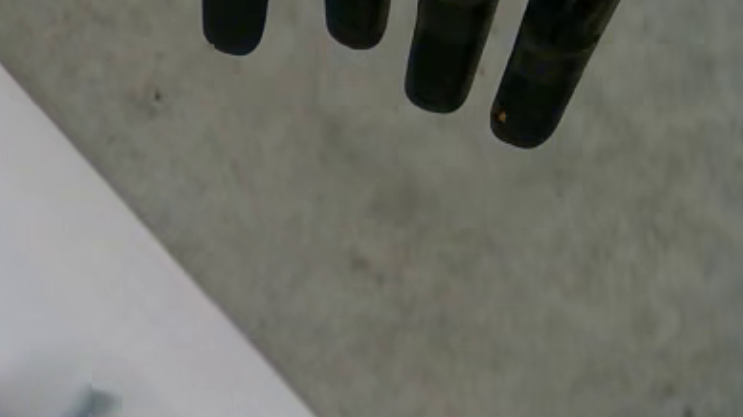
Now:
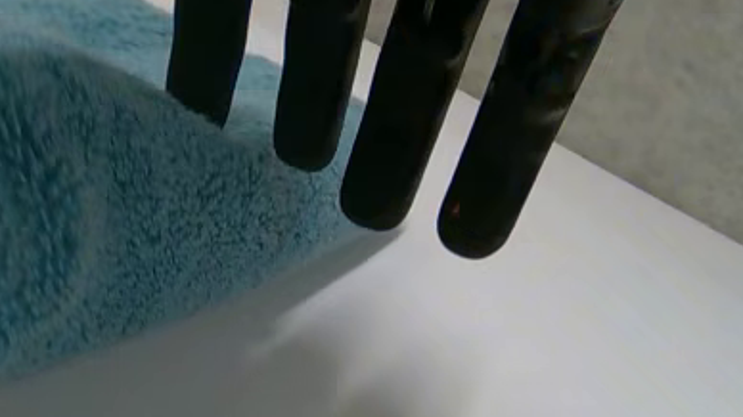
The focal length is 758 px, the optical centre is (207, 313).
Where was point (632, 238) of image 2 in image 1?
[118, 307]
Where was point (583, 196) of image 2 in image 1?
[96, 255]
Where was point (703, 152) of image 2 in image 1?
[230, 244]
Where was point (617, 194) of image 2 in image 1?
[140, 261]
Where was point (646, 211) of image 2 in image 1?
[158, 284]
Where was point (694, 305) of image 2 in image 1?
[134, 382]
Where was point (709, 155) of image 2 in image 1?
[234, 249]
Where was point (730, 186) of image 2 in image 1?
[244, 280]
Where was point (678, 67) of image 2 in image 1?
[226, 164]
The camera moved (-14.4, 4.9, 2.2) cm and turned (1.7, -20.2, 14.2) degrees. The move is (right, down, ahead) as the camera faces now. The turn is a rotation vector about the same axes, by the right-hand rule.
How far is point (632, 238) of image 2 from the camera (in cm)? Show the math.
In image 1: (118, 307)
Lens distortion: small
Without the rotation = (118, 307) rotated by (-1.7, 20.2, -14.2) degrees = (390, 318)
Parallax in x = 390 − 632 = -242 px
Pixels from centre = 390 − 207 = 183 px
Depth = (focal length × move right − pixels from centre × move ahead) ÷ parallax = (758 × (-14.4) − 183 × 2.2) ÷ (-242) = (-10915.2 − 402.6) ÷ (-242) = -11317.8 ÷ (-242) = 46.8 cm
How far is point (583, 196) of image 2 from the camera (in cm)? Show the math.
In image 1: (96, 255)
Lens distortion: small
Without the rotation = (96, 255) rotated by (-1.7, 20.2, -14.2) degrees = (355, 273)
Parallax in x = 355 − 583 = -228 px
Pixels from centre = 355 − 207 = 148 px
Depth = (focal length × move right − pixels from centre × move ahead) ÷ parallax = (758 × (-14.4) − 148 × 2.2) ÷ (-228) = (-10915.2 − 325.6) ÷ (-228) = -11240.8 ÷ (-228) = 49.3 cm
